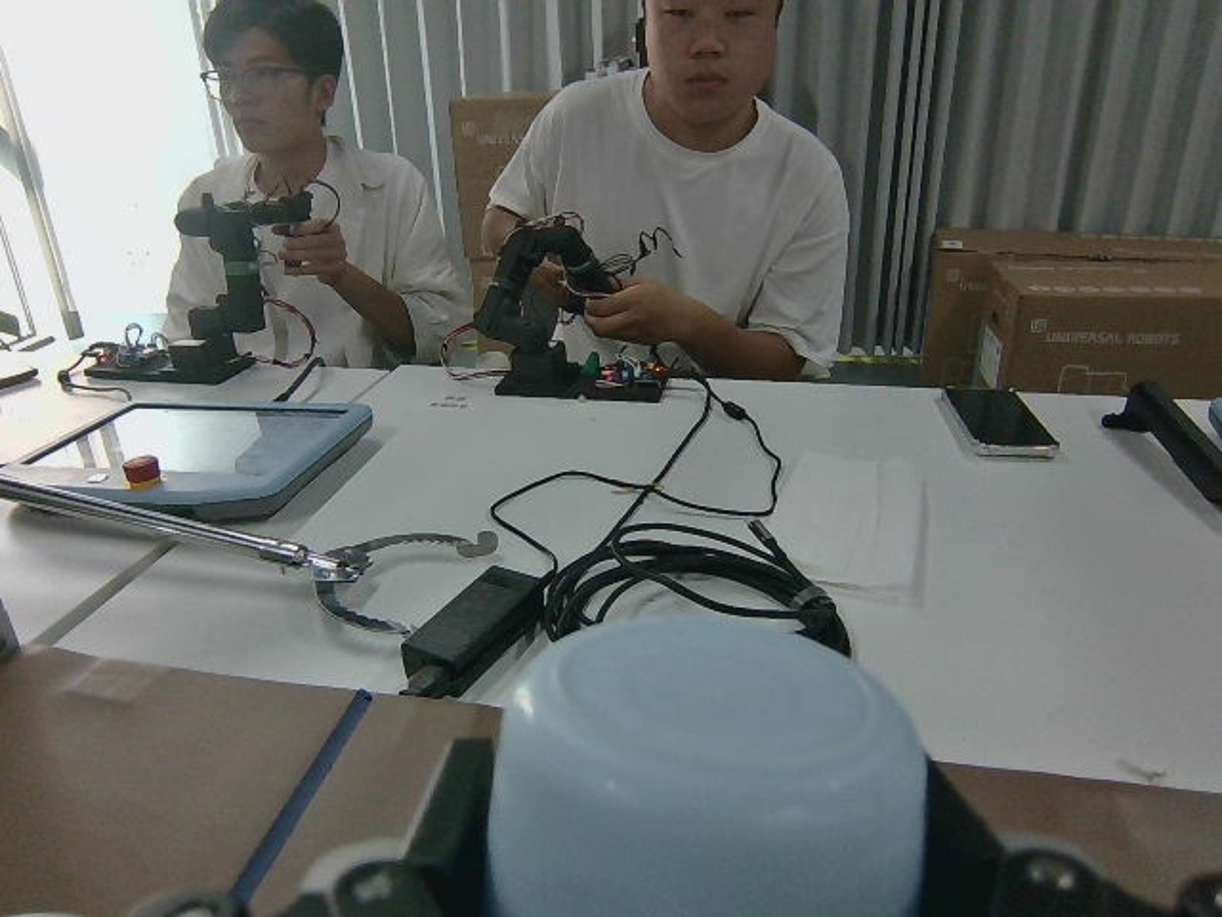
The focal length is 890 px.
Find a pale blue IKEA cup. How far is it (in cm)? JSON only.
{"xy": [697, 765], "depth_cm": 10.9}
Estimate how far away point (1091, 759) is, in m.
0.513
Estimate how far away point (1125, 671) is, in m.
0.580
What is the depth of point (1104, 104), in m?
2.846
